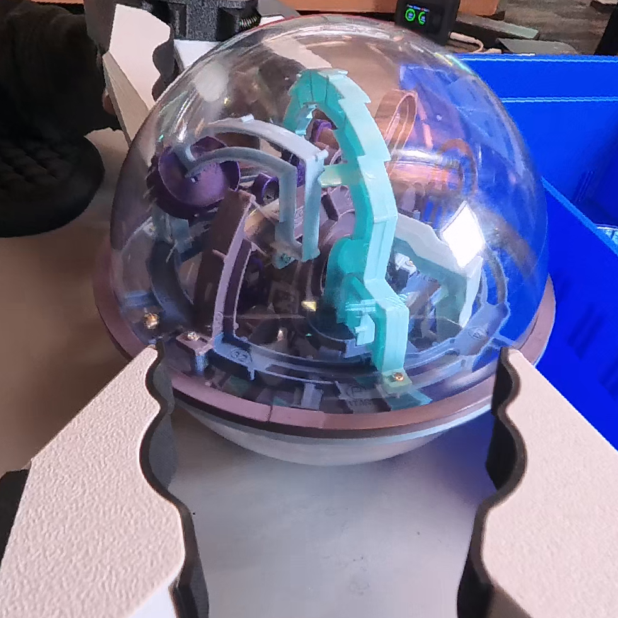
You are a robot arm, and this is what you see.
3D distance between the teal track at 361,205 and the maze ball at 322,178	1.2 centimeters
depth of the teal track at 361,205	12.8 centimeters
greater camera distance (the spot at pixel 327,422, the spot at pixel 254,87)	The spot at pixel 254,87
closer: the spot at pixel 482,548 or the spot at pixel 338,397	The spot at pixel 482,548
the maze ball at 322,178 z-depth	13.3 centimeters
